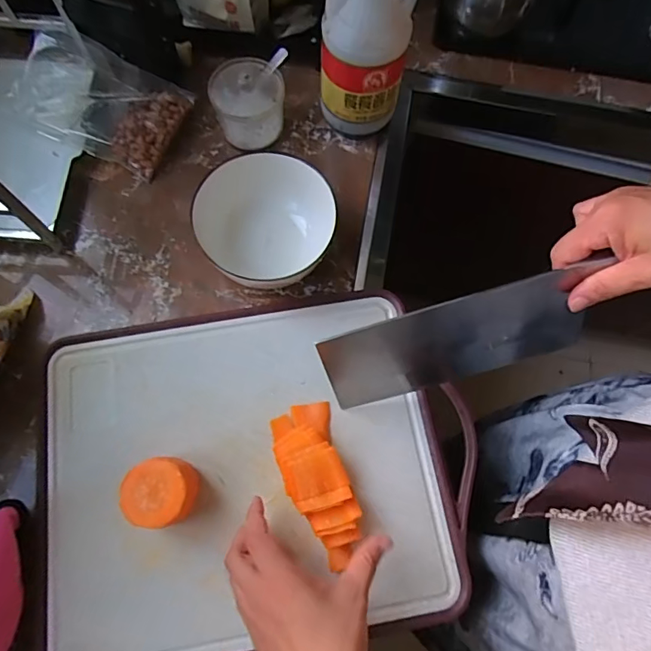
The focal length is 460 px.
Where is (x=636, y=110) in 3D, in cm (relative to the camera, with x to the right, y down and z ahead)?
(40.1, -27.6, 59.8)

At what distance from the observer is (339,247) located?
510mm

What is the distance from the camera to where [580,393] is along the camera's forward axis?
1.551 feet

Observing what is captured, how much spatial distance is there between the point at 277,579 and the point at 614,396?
0.31m

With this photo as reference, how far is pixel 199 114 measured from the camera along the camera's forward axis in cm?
55.6

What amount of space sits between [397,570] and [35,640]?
31.7cm

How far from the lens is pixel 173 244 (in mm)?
504

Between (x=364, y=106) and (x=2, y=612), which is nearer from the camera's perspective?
(x=2, y=612)

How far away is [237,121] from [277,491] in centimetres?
38.2

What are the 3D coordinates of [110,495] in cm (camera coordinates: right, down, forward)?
(-19.0, 15.0, 40.7)

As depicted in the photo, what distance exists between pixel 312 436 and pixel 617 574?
0.23 metres

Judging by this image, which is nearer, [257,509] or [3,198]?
[257,509]

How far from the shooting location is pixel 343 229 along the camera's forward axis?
1.695ft

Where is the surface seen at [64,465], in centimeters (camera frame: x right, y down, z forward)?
(-23.6, 12.7, 41.6)

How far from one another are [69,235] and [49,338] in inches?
4.62

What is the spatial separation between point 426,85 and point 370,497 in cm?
50.0

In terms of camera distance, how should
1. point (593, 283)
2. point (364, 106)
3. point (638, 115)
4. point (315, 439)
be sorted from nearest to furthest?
point (593, 283), point (315, 439), point (364, 106), point (638, 115)

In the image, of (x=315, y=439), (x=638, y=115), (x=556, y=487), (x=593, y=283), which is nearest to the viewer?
(x=556, y=487)

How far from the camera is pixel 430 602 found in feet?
1.31

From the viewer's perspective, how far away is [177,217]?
51.2 cm

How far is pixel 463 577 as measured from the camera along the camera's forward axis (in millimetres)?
404

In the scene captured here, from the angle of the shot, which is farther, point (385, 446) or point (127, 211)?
point (127, 211)

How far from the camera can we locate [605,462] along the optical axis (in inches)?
11.27
